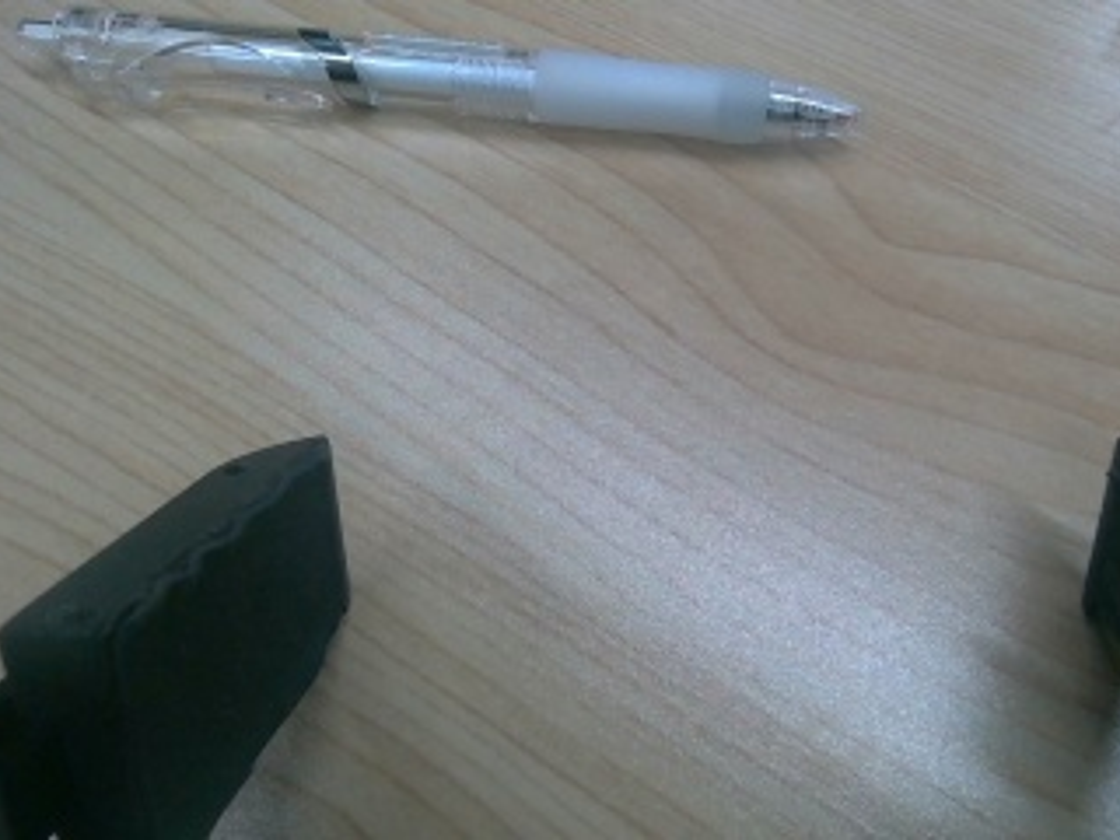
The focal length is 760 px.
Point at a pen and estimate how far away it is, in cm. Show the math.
Pixel: (148, 61)
Edges: (38, 50), (850, 122)
Size in the image = sqrt((850 - 38)**2 + (122 - 50)**2) = 815 px
Real size ~ 14.4 cm
Distance from the camera = focal length * real size / size in the image = 760 * 14.4 / 815 = 13.4 cm
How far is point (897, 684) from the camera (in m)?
0.092
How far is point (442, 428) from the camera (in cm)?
10.8
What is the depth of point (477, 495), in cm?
10.3
